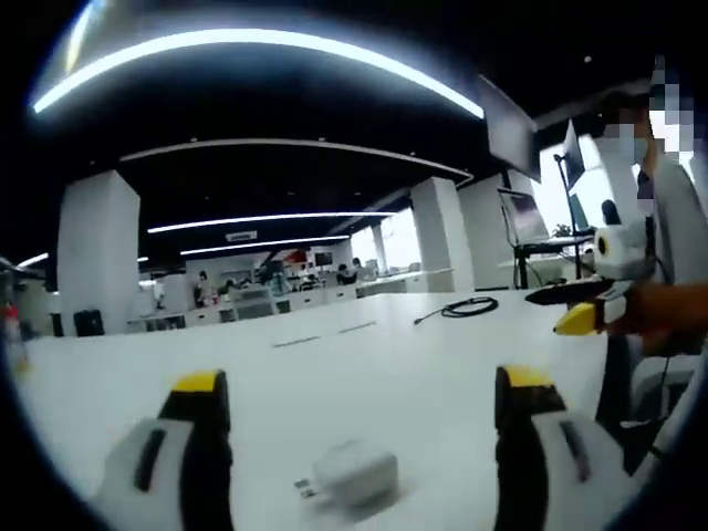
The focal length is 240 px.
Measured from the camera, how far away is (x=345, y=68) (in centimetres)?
173.6

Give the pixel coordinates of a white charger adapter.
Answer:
(350, 477)

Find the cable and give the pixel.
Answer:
(461, 309)

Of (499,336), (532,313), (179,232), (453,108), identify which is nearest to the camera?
(499,336)

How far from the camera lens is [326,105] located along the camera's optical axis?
2285mm

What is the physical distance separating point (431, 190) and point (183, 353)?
488.3cm

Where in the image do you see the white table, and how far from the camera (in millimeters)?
(364, 366), 345 millimeters

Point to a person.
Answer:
[676, 200]

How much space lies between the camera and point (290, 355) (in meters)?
0.446

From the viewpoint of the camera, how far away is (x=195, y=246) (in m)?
5.245

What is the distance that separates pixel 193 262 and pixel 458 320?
6880 millimetres

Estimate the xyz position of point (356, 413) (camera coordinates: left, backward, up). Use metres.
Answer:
(0.002, -0.213, -0.159)

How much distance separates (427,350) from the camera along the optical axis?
1.206 ft

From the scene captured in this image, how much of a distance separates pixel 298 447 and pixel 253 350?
0.402 m

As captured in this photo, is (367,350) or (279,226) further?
(279,226)

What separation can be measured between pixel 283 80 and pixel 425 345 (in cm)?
256.4

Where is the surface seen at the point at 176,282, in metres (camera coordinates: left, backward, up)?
(1.927, -1.905, -0.189)

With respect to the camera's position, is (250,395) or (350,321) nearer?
(250,395)

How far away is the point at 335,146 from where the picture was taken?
2.969 metres

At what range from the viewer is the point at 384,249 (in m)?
6.606

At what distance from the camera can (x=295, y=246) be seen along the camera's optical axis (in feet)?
21.095
